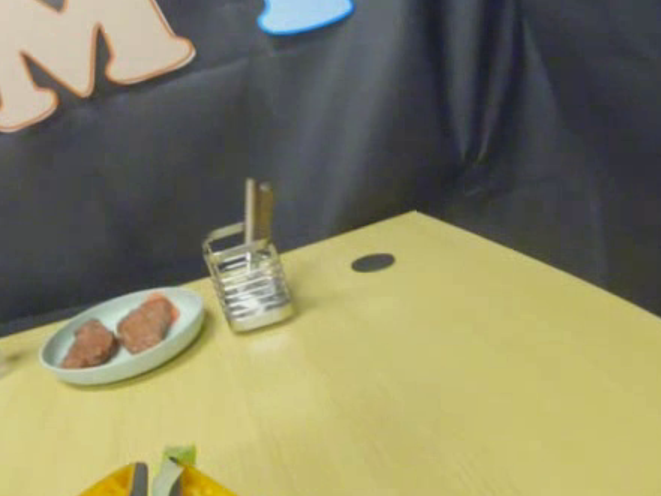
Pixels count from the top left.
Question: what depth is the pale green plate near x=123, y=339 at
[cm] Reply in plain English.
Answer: From where the picture was taken, the pale green plate near x=123, y=339 is about 52.9 cm away.

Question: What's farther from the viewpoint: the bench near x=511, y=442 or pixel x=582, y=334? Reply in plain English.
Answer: Checking the bench near x=511, y=442 against pixel x=582, y=334, the farther from the camera turns out to be pixel x=582, y=334.

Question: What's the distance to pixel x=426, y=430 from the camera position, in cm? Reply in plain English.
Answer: Looking through the camera, pixel x=426, y=430 is about 31.9 cm away.

